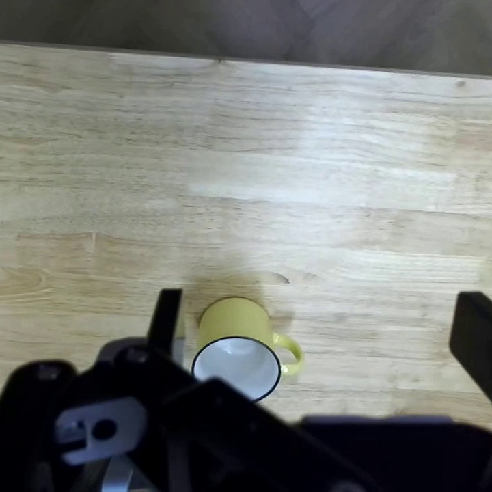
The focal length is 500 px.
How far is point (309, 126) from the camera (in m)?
0.499
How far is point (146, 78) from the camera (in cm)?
47.8
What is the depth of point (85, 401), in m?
0.110
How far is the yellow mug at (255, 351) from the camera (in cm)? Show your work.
Real size ≈ 12.4 cm
Endpoints: (199, 330), (301, 368)
Apparent size = √((301 − 199)² + (368 − 330)²) = 109 px
Distance = focal length × real size ÷ apparent size = 500 × 12.4 ÷ 109 = 56.9 cm
